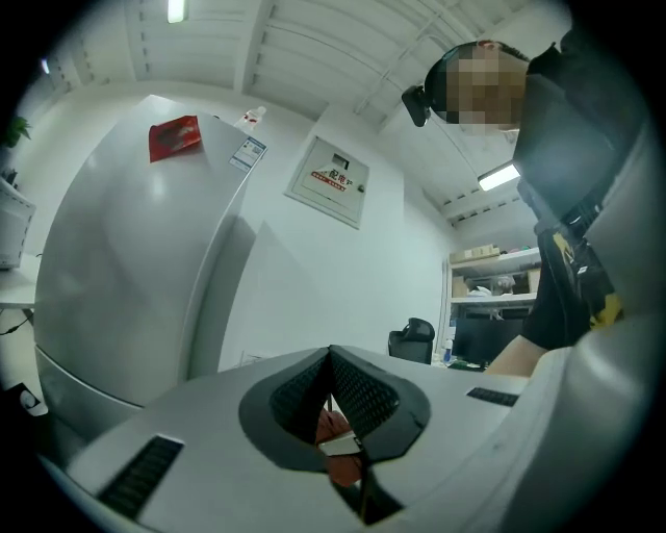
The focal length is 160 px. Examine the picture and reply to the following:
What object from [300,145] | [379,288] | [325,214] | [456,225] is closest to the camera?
[325,214]

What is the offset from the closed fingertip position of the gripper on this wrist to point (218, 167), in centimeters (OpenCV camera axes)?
(-31.4, -32.4, 21.8)

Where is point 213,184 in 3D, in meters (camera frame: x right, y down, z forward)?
(-0.304, -0.214, 0.324)

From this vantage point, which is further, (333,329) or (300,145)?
(300,145)

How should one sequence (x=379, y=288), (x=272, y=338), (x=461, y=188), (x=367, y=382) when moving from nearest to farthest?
1. (x=367, y=382)
2. (x=272, y=338)
3. (x=379, y=288)
4. (x=461, y=188)

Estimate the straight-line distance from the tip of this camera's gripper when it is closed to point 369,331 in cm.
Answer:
83.6

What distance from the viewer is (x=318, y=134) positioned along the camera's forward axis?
909mm

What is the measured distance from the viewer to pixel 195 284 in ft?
0.987

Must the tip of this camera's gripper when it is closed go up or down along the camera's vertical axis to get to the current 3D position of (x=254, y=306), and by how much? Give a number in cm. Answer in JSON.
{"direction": "down", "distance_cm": 11.4}

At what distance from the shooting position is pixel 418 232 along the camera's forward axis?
1.565 m

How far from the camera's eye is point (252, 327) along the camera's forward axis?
0.599 meters

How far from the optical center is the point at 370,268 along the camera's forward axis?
36.08 inches

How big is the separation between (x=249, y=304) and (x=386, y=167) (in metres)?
1.422

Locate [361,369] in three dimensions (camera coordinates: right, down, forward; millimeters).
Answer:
(16, 55, 75)

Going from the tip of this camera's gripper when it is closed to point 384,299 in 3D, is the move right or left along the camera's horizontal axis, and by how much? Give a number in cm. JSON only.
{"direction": "right", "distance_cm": 32.0}

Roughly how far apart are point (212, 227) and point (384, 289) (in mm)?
906

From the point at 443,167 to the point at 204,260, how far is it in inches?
91.13

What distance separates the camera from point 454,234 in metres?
2.102

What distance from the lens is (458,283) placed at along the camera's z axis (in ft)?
4.972

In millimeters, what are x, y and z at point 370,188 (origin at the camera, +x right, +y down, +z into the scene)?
(281, -555, 1029)

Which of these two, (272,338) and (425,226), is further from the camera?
(425,226)

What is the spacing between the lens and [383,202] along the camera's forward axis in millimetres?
1063

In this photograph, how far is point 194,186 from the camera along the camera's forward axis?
11.53 inches

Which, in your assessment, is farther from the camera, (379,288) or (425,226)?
(425,226)

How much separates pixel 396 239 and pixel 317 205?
609 millimetres

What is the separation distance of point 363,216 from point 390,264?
1.192 feet

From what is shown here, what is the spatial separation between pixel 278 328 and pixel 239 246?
49.1cm
